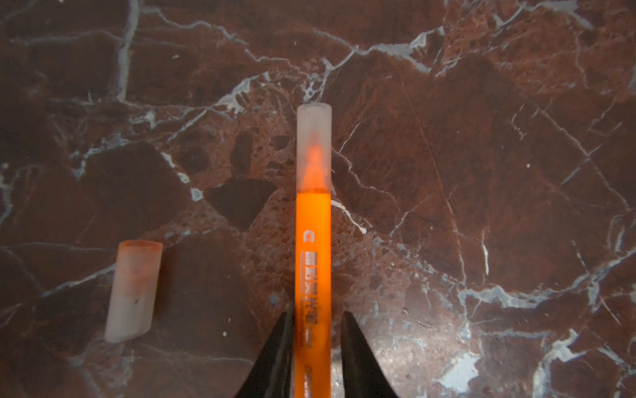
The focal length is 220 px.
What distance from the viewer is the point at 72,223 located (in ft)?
0.339

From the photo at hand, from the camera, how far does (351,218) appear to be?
0.107m

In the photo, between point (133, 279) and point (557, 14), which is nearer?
point (133, 279)

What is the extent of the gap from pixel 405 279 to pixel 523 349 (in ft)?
0.216

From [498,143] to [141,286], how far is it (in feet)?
0.576

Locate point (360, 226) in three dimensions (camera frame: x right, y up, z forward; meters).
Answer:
(0.021, -0.013, 0.107)

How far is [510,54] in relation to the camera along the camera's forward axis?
0.369 feet

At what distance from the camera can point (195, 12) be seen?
108mm

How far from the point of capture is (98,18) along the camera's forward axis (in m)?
0.107

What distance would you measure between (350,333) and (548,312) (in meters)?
0.106

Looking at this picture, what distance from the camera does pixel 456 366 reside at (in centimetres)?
10.7

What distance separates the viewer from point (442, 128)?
0.361 ft

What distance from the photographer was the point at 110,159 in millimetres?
105

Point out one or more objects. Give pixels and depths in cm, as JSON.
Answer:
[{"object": "orange marker pen", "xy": [313, 258], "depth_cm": 8.9}, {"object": "frosted translucent pen cap", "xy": [314, 144], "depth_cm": 9.5}, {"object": "loose pale pinkish cap", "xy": [132, 289], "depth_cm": 9.2}]

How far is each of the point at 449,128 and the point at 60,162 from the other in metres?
0.186

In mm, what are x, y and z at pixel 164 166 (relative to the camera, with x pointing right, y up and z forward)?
(-72, 14, 105)
